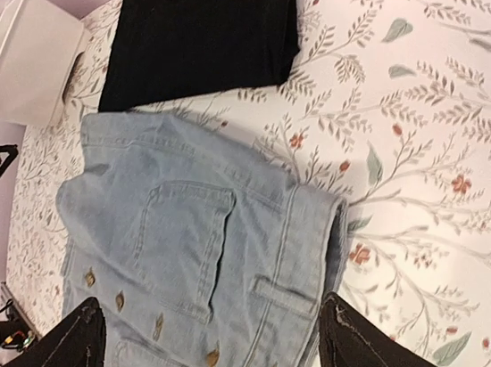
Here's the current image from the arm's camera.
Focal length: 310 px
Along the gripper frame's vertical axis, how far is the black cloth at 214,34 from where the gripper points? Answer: up: 3.0 inches
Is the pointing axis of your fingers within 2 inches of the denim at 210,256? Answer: no
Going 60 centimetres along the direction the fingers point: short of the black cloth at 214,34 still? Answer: no
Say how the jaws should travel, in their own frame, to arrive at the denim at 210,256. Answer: right: 0.1 inches, down: 4.3 inches, forward: 5.6 inches
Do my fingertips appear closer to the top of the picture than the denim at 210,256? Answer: no
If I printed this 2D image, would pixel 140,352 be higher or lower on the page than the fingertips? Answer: lower
